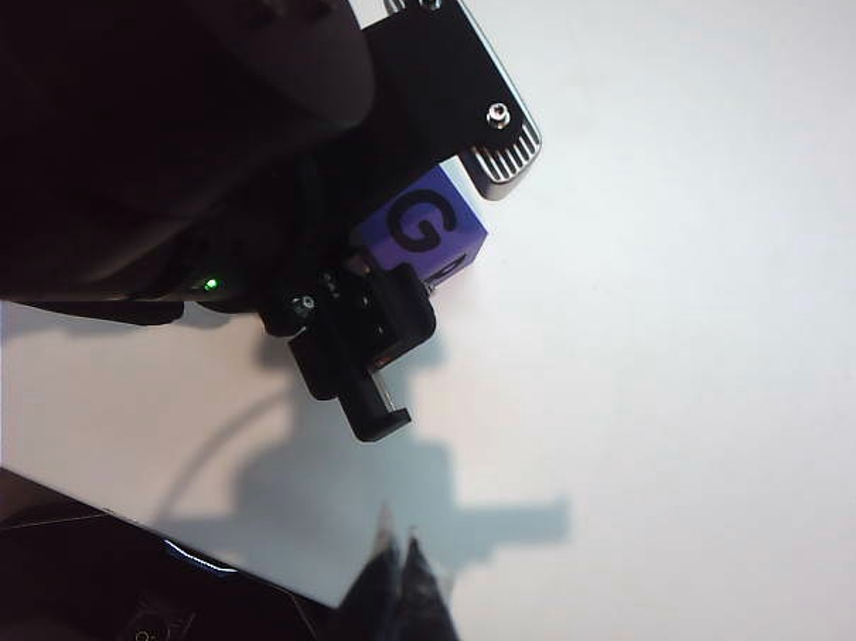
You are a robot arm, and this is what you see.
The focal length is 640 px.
Does the TCP fall short of the purple block located at <429, 229> after 500 mm along its heading? (Y/N) Answer: N
